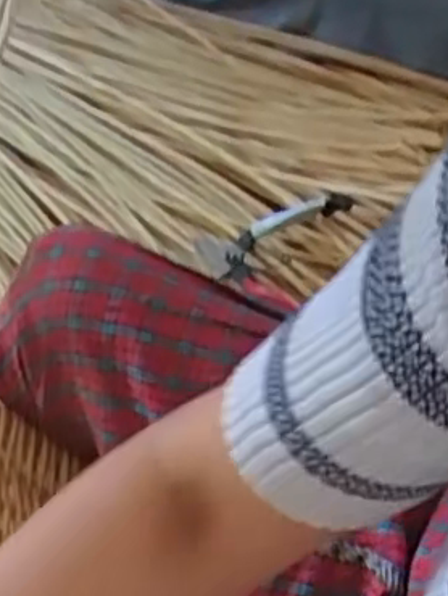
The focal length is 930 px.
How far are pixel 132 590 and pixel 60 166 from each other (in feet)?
2.753

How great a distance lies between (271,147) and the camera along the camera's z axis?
1088 millimetres

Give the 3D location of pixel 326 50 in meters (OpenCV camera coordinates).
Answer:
(0.146, -0.352, 1.343)

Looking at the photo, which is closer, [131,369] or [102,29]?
[131,369]

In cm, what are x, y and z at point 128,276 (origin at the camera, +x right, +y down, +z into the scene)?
(-6.3, -1.4, 61.3)

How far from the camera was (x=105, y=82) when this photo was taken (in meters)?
1.212

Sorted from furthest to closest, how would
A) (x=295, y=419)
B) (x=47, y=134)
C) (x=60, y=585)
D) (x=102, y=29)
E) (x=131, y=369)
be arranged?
(x=102, y=29)
(x=47, y=134)
(x=131, y=369)
(x=60, y=585)
(x=295, y=419)

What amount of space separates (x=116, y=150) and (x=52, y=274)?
0.562 metres

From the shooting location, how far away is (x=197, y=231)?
41.73 inches

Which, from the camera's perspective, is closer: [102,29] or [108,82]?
[108,82]

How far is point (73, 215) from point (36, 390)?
0.482 m

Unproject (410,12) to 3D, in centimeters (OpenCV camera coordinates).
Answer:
(26.4, -40.5, 134.0)

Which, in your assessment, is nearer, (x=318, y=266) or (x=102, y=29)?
(x=318, y=266)

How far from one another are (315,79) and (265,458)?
1.016 metres

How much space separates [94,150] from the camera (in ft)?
3.755

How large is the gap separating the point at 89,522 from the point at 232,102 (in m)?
0.889

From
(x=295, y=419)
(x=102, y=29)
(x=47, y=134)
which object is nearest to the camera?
(x=295, y=419)

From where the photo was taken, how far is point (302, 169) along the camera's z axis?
105.4 cm

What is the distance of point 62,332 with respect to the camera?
2.007 ft

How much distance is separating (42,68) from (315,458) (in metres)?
0.988

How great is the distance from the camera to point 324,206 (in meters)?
1.007

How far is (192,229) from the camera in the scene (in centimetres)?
106.3

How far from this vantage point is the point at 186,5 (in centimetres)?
142.1
